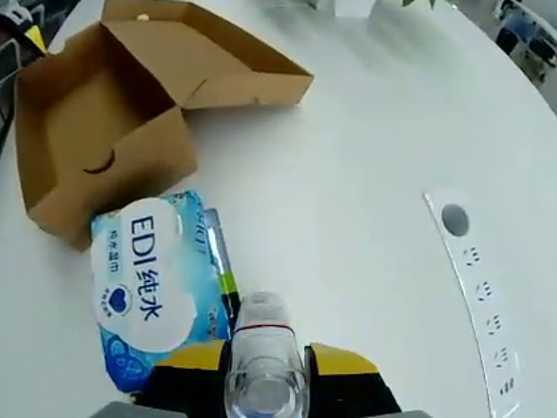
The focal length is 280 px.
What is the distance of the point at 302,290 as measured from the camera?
0.234m

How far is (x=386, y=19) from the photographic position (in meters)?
0.474

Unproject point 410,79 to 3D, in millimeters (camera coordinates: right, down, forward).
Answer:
(210, -205, 376)

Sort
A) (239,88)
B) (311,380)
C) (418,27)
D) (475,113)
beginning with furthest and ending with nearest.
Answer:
(418,27) > (475,113) > (239,88) > (311,380)

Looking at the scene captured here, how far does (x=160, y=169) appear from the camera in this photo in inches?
9.18

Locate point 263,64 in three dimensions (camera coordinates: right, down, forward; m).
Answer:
(-0.017, -0.180, 0.317)

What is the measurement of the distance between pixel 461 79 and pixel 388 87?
0.201 meters

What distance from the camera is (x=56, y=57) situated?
0.269m

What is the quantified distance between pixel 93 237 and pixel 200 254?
0.088 meters

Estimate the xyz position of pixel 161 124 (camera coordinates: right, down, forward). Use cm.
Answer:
(-9.0, -6.6, 19.7)

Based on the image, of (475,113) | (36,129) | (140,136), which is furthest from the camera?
(475,113)

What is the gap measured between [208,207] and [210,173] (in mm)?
38

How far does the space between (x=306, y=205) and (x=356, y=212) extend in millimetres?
51

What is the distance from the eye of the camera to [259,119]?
0.313m

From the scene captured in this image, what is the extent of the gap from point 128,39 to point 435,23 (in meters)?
0.685

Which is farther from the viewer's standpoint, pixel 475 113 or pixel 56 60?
pixel 475 113

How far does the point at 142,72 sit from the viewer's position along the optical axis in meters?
0.262

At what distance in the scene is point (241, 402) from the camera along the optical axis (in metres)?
0.079

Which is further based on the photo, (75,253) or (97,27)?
(97,27)

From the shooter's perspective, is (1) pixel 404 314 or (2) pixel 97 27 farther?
(2) pixel 97 27

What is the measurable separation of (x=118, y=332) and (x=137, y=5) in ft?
1.457

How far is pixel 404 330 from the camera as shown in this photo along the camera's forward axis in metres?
0.222

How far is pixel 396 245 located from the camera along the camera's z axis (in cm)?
25.7
